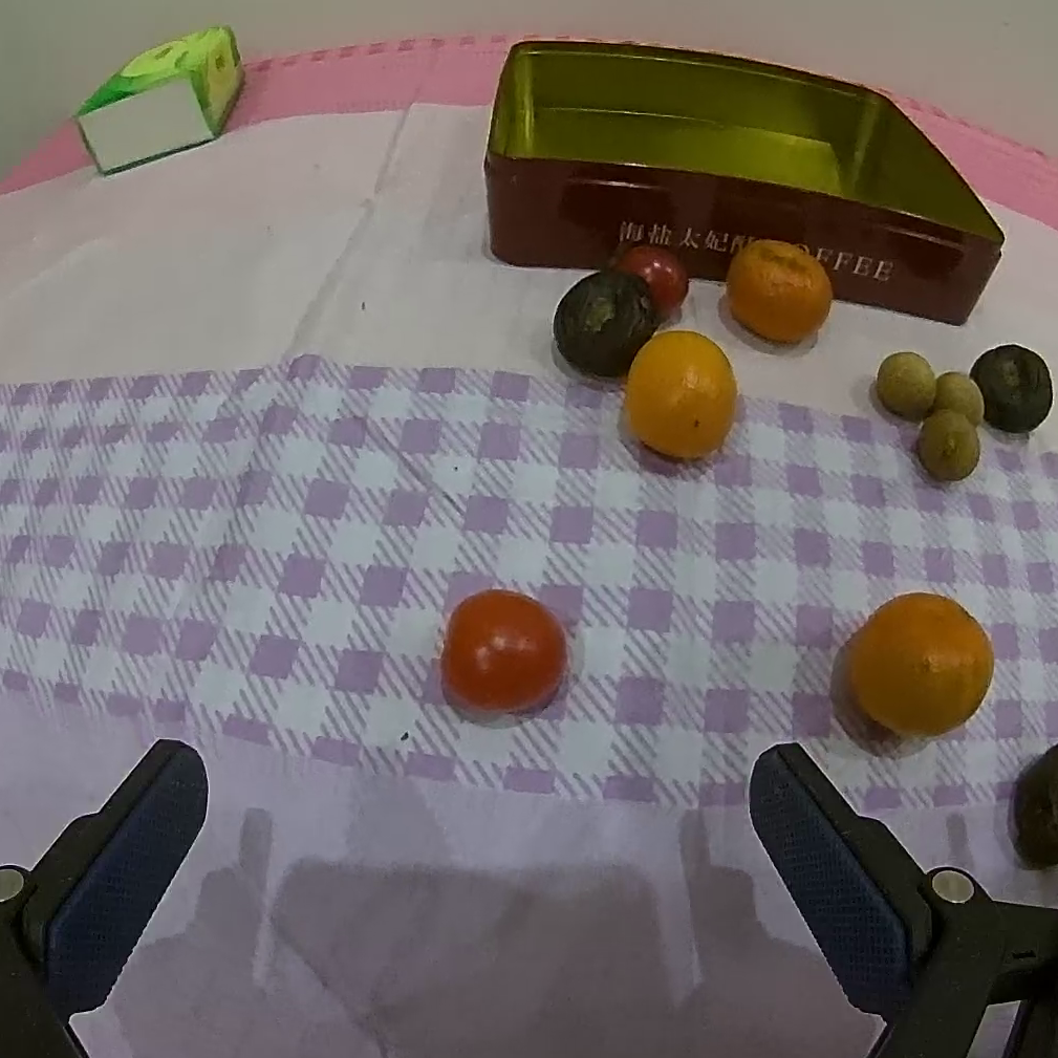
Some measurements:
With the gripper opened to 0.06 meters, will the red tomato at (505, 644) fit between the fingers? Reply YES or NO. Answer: YES
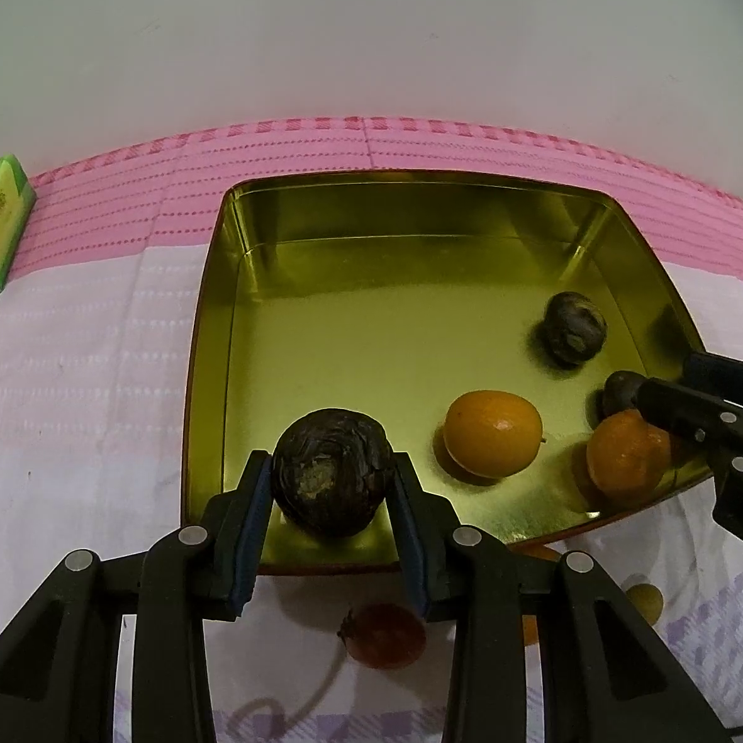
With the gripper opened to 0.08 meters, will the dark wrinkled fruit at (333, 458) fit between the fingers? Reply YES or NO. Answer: YES
